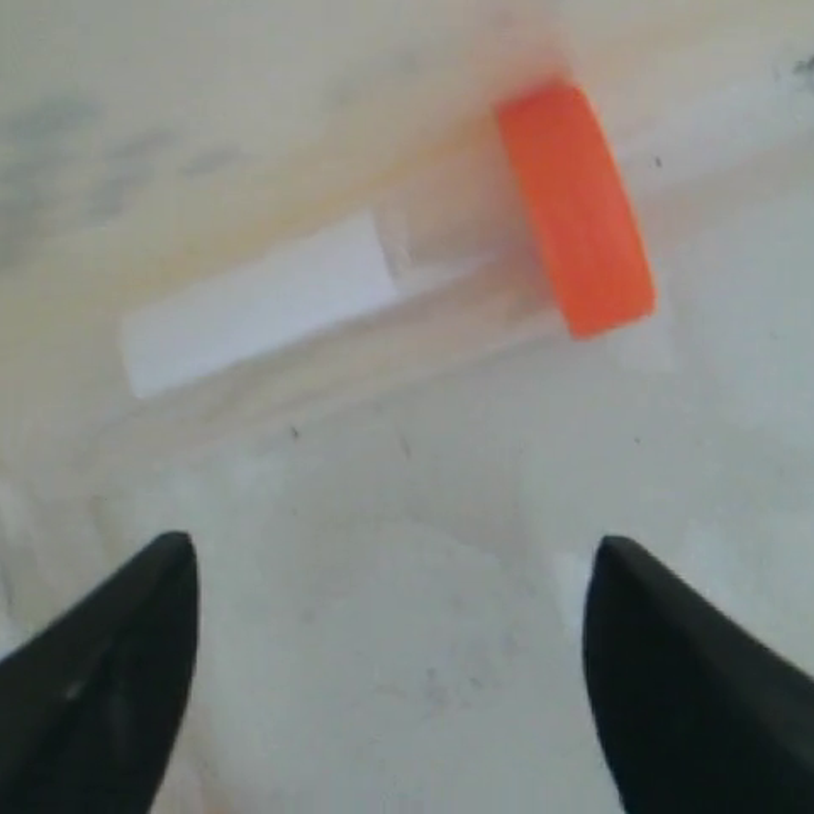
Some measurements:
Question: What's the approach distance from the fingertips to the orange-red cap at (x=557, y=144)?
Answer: 12 millimeters

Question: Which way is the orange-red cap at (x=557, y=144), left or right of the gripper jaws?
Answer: Right

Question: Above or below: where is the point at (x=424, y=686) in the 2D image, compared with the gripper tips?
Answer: Below

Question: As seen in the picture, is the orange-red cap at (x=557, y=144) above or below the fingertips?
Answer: Above

